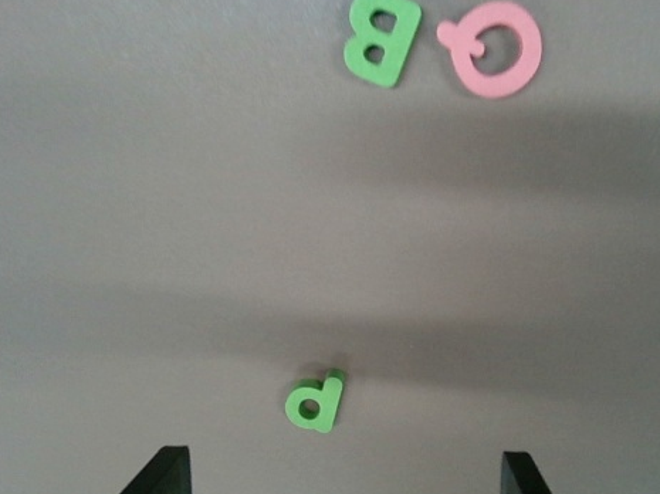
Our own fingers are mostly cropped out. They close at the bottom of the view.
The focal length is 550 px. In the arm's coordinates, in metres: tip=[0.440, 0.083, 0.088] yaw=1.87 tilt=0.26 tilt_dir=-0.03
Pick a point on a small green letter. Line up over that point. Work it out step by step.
Small green letter: at (374, 2)
Where the gripper would land: (375, 339)
Offset right in the picture ≈ 0.004 m
Offset up in the picture ≈ 0.140 m
Picture right, in the arm's axes = (cos(yaw), sin(yaw)) = (cos(1.87), sin(1.87)) = (-0.295, 0.956)
Picture up, in the arm's axes = (-sin(yaw), cos(yaw)) = (-0.956, -0.295)
Move = offset right × picture right + offset up × picture up = 0.004 × (-0.295, 0.956) + 0.140 × (-0.956, -0.295) = (-0.135, -0.037) m
Goal = tip + move = (0.440, 0.083) + (-0.135, -0.037) = (0.305, 0.046) m
Distance to move = √((-0.135)² + (-0.037)²) = 0.140 m
Lined up to begin with (within 0.02 m)? 0.140 ≥ 0.02, so no
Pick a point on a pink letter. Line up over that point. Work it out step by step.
Pink letter: at (459, 39)
Where the gripper would land: (375, 339)
Offset right in the picture ≈ 0.035 m
Offset up in the picture ≈ 0.126 m
Picture right, in the arm's axes = (cos(yaw), sin(yaw)) = (cos(1.87), sin(1.87)) = (-0.295, 0.956)
Picture up, in the arm's axes = (-sin(yaw), cos(yaw)) = (-0.956, -0.295)
Move = offset right × picture right + offset up × picture up = 0.035 × (-0.295, 0.956) + 0.126 × (-0.956, -0.295) = (-0.131, -0.004) m
Goal = tip + move = (0.440, 0.083) + (-0.131, -0.004) = (0.309, 0.079) m
Distance to move = √((-0.131)² + (-0.004)²) = 0.131 m
Lined up to begin with (within 0.02 m)? 0.131 ≥ 0.02, so no
